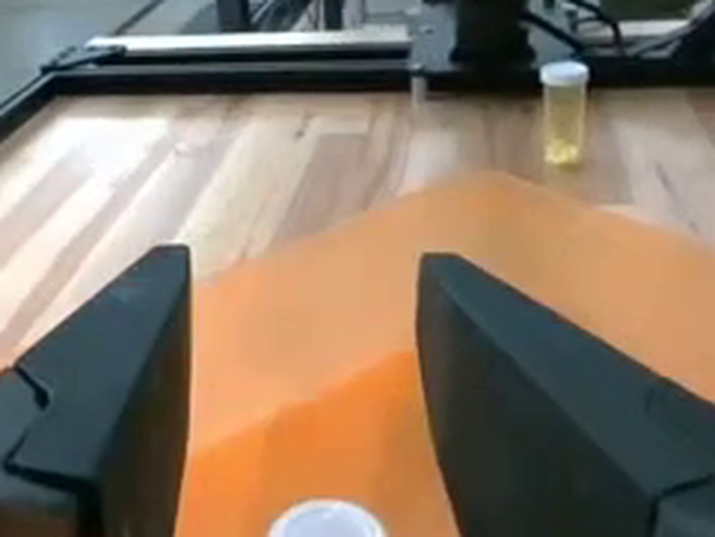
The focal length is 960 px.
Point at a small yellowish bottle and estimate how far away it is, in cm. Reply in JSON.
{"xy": [562, 78], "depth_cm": 61.1}
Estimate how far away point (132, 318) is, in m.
0.085
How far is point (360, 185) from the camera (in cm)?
62.1
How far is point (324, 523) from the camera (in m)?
0.273
